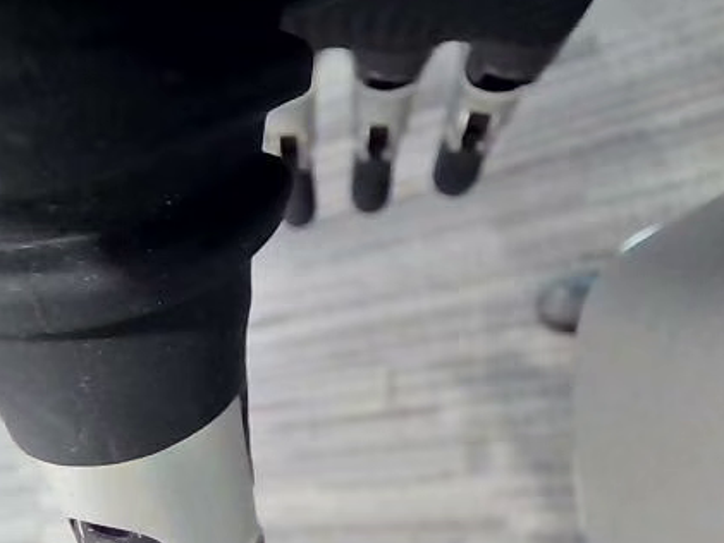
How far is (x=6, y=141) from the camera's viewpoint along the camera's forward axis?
4.6 centimetres

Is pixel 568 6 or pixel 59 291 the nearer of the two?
pixel 59 291

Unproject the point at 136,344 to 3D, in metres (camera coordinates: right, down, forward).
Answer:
(-0.029, 0.009, 0.065)

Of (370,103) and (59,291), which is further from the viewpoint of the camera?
(370,103)

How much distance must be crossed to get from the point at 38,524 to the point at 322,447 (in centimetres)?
39.0

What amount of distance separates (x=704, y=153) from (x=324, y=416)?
41.6cm

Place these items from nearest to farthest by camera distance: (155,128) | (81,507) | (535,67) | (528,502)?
1. (155,128)
2. (81,507)
3. (535,67)
4. (528,502)

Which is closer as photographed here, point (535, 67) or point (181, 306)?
point (181, 306)

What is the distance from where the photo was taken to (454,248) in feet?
1.671

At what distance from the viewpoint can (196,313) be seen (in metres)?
0.067

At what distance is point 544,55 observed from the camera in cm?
11.5

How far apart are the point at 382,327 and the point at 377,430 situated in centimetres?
9.9

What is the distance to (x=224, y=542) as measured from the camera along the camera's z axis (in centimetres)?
8.7

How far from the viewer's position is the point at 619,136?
0.479 metres

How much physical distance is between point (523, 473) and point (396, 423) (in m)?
0.118

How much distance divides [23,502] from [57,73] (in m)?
0.766

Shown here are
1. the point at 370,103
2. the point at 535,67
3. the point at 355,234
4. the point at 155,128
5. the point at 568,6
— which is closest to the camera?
the point at 155,128

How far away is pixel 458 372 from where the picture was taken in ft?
1.608

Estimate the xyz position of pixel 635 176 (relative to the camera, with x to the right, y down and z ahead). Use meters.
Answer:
(0.240, -0.084, 0.471)

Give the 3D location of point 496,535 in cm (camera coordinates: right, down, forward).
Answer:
(11.5, 22.9, 45.8)

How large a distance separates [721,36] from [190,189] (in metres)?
0.559

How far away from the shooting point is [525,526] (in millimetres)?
453

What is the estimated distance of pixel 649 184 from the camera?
18.36 inches
